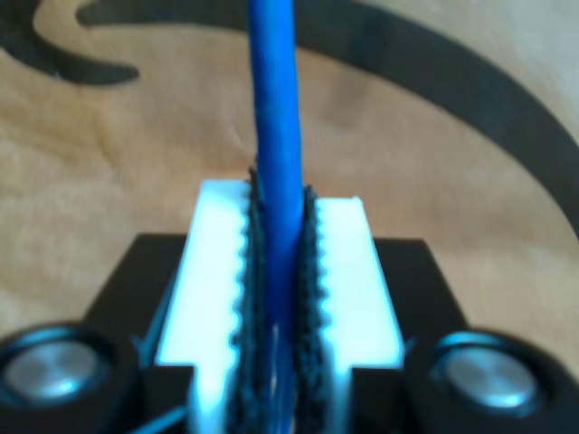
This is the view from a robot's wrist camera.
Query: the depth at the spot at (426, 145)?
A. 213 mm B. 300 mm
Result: A.
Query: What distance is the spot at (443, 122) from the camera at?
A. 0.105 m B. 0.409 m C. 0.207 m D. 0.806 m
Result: C.
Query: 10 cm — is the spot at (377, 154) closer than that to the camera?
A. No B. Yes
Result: A.
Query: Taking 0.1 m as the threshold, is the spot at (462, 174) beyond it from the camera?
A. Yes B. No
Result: A.
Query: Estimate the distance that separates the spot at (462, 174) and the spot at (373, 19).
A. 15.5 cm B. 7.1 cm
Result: B.
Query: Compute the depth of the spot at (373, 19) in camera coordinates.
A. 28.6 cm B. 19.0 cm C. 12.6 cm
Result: B.
